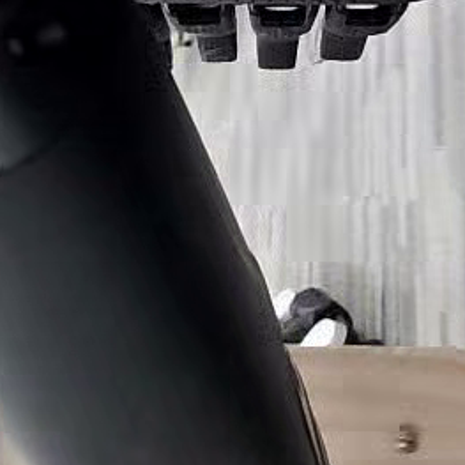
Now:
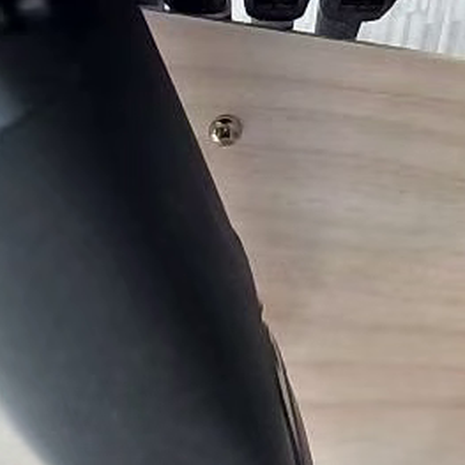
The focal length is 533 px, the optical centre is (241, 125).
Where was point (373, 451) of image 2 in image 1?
out of view
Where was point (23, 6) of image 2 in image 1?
on the gripper
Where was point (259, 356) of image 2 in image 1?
on the gripper
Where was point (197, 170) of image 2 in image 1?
on the gripper
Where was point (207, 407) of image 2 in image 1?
on the gripper
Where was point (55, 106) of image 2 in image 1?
on the gripper
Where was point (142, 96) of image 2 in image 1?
on the gripper
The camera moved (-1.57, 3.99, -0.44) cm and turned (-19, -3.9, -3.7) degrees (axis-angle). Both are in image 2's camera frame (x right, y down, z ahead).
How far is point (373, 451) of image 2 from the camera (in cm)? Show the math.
In image 1: out of view, so can't triangulate
Depth ≈ 15.1 cm
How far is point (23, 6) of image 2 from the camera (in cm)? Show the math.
In image 1: it moves with the camera, so can't triangulate
Depth ≈ 4.8 cm
